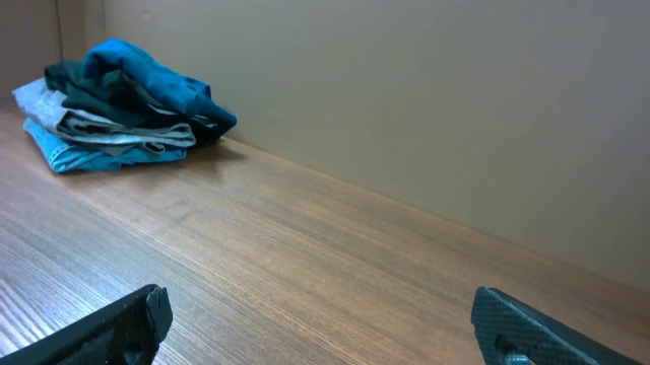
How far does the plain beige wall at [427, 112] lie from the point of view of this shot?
About 560 mm from the camera.

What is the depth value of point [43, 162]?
520 mm.

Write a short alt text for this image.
A robot gripper's view of folded cloths stacked on a wooden surface.

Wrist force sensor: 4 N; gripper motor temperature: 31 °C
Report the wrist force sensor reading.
4 N

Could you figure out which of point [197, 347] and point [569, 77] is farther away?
Point [569, 77].

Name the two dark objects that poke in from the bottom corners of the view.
Gripper fingers

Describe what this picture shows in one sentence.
A pile of folded fabric items in blue, dark green and grey sits on a wood-grain surface against a plain wall, with two dark gripper fingers at the bottom corners.

